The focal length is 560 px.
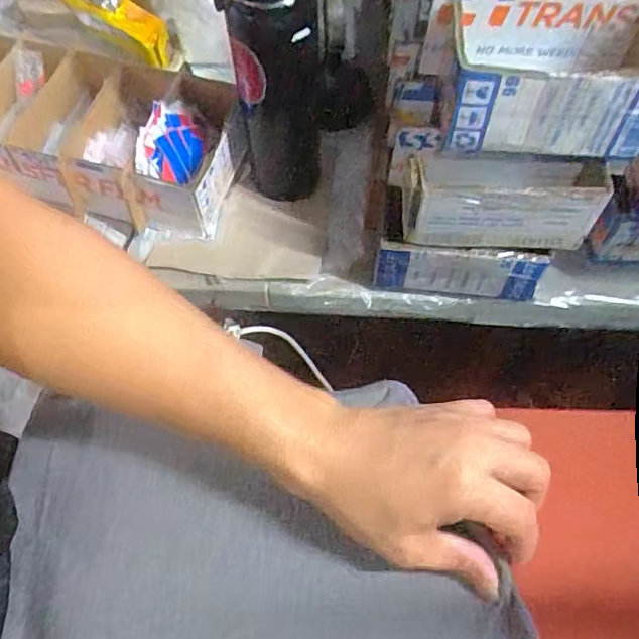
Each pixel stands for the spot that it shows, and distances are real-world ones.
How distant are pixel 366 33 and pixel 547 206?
1.325ft

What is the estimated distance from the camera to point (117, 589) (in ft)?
1.036

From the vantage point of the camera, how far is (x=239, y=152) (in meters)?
0.647

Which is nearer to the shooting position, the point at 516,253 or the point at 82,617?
the point at 82,617

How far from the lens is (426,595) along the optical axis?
0.311 metres

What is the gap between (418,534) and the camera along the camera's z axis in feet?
0.941

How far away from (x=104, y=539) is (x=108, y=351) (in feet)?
0.407

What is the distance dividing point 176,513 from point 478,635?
0.180m

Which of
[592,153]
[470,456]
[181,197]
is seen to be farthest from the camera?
[181,197]

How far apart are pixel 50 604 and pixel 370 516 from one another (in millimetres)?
189

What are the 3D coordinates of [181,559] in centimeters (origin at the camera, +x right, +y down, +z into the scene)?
(-7.8, 13.7, 32.0)

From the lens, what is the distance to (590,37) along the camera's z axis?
444mm

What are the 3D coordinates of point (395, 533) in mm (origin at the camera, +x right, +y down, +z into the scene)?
(39, 109, 286)

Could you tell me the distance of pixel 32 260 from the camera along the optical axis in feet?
0.859

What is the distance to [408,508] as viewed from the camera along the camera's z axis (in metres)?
0.279

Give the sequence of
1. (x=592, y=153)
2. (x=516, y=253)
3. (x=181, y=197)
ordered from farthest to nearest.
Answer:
(x=181, y=197) → (x=516, y=253) → (x=592, y=153)

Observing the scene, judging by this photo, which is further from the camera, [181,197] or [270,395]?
[181,197]

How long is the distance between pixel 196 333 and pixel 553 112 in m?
0.298

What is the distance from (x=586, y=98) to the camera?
39.0cm

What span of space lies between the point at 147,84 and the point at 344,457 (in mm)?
537

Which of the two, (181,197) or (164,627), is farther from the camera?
(181,197)

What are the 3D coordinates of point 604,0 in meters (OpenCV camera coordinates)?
(0.211, -0.236, 0.417)

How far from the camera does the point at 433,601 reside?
0.309 m
